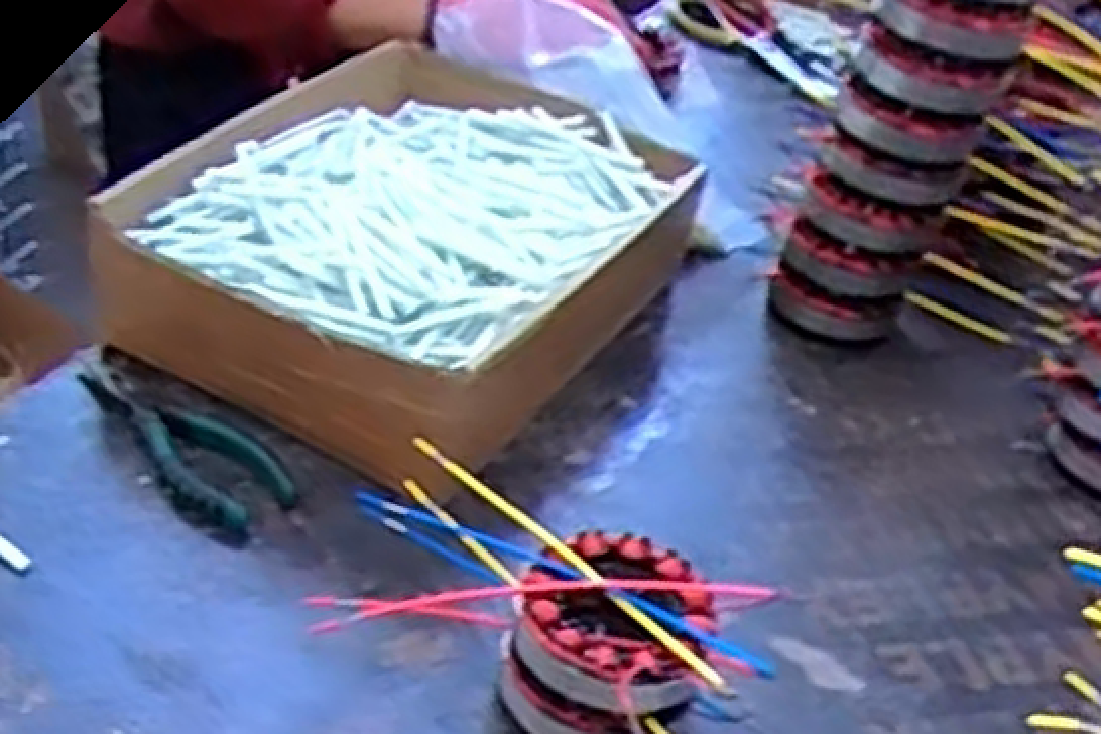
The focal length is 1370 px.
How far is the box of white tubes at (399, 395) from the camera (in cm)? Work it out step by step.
Endpoints: (104, 189), (539, 411)
True size: about 30.2 cm
Size in the image = sqrt((539 - 104)^2 + (411 - 189)^2) = 488 px
Depth = focal length * true size / size in the image = 1370 * 30.2 / 488 = 84.8 cm
